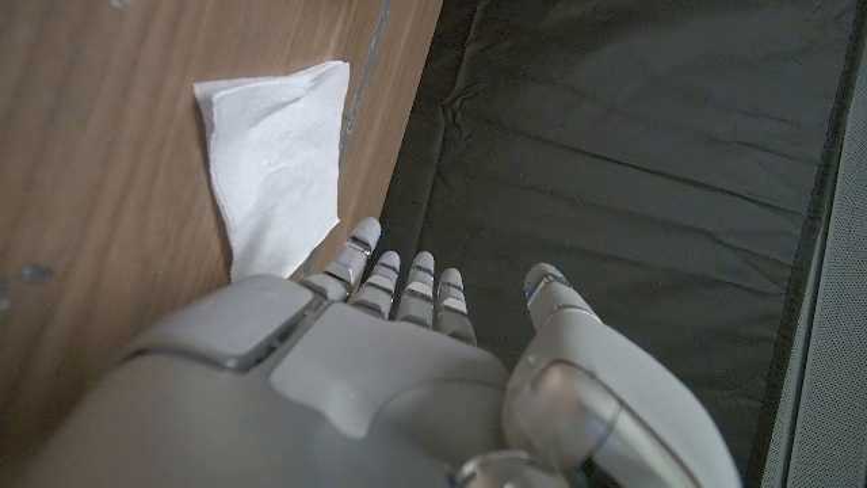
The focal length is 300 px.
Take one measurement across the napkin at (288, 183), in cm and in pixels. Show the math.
Real span ≈ 14.9 cm
Endpoints: (271, 78), (302, 263)
Span in the image = √((302 - 271)² + (263 - 78)²) = 188 px
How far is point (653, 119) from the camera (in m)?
0.601
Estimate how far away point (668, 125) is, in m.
0.602
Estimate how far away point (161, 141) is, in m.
0.124
